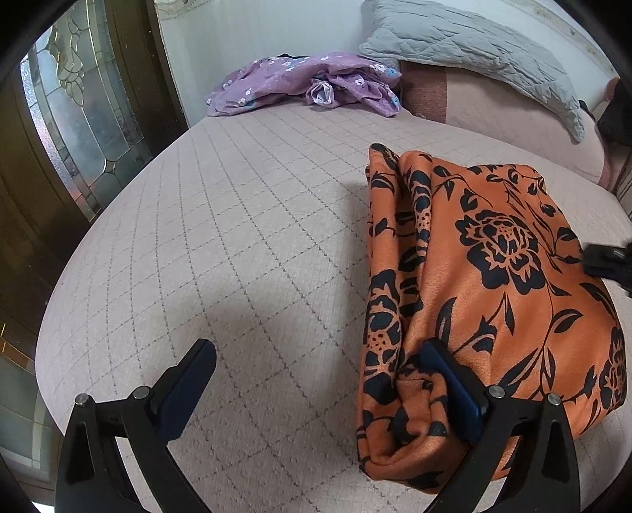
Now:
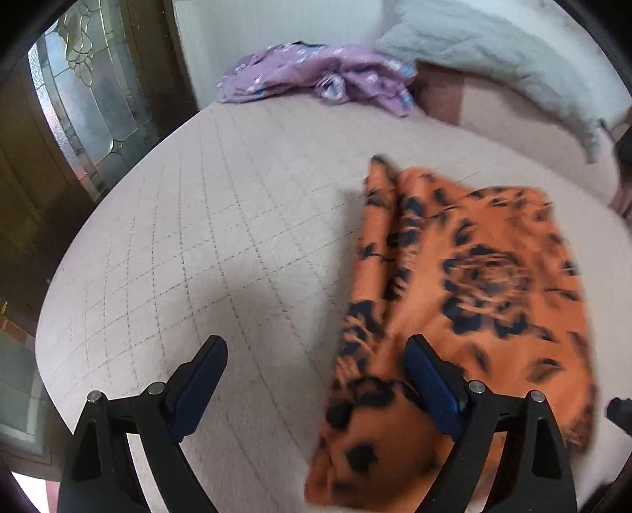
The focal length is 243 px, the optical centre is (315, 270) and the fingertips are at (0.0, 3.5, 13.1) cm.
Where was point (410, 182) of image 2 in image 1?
[411, 161]
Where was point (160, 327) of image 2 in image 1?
[169, 327]
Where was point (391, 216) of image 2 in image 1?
[395, 196]
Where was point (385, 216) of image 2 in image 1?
[391, 196]
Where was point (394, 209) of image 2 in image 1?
[397, 190]
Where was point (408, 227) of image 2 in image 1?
[417, 195]
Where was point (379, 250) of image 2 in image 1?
[390, 224]
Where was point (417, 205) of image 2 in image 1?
[421, 177]
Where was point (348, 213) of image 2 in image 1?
[353, 204]
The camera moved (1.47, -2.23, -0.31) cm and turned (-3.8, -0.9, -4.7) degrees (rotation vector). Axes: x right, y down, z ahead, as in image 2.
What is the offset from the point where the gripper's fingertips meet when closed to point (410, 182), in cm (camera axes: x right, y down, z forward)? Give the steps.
In image 1: (411, 161)
Lens distortion: too large to triangulate
Estimated depth ≈ 15.9 cm
Right of the camera ≈ 6.9 cm
Down from the camera ≈ -6.4 cm
From the fingertips = (right, down, depth) − fingertips = (6.9, -6.4, 15.9) − (0.0, 3.5, 13.1) = (6.9, -9.9, 2.8) cm
Would closing now pinch that exact spot? no
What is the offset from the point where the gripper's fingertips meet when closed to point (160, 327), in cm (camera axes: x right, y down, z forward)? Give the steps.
In image 1: (169, 327)
Lens distortion: too large to triangulate
Estimated depth ≈ 16.3 cm
Right of the camera ≈ -12.4 cm
Down from the camera ≈ 4.5 cm
From the fingertips = (right, down, depth) − fingertips = (-12.4, 4.5, 16.3) − (0.0, 3.5, 13.1) = (-12.4, 1.0, 3.2) cm
Would closing now pinch that exact spot? no
